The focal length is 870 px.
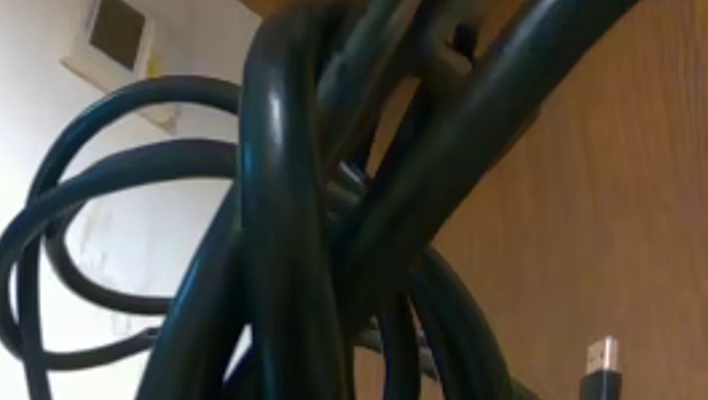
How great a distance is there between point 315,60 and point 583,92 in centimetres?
61.1

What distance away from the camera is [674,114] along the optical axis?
24.16 inches

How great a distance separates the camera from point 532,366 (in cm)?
58.8

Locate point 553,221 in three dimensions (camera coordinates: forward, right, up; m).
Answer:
(0.638, 0.131, -0.015)

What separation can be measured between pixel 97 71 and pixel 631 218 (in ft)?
1.510

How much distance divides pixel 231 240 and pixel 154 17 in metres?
0.839

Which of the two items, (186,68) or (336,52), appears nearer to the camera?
(336,52)

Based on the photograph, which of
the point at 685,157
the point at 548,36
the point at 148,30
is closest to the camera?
the point at 548,36

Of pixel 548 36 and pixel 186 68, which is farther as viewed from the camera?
pixel 186 68

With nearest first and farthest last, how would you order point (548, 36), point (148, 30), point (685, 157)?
point (548, 36) < point (685, 157) < point (148, 30)

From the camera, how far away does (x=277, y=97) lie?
8.7 cm

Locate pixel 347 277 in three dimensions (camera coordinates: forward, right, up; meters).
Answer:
(0.089, -0.001, -0.008)

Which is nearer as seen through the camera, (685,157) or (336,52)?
(336,52)

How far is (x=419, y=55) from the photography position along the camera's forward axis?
99 millimetres

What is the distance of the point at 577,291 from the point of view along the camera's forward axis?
59.5 centimetres

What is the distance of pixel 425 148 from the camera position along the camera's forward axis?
90 mm

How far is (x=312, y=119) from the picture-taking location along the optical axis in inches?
3.44

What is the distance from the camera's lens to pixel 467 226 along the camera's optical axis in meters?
0.689

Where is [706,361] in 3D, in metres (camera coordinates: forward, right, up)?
(0.516, 0.183, -0.086)

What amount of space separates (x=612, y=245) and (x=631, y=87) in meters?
0.122

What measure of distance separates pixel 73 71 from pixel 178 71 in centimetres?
13.5

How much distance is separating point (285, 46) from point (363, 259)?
2.3cm

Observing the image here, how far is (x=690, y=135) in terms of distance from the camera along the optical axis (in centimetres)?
59.8
